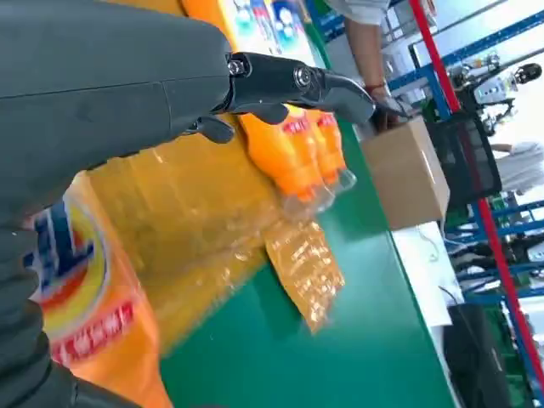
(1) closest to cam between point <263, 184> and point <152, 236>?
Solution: point <152, 236>
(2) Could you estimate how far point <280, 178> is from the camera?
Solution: roughly 43.0 cm
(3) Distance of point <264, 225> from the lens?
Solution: roughly 42.5 cm
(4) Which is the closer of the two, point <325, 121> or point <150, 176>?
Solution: point <150, 176>
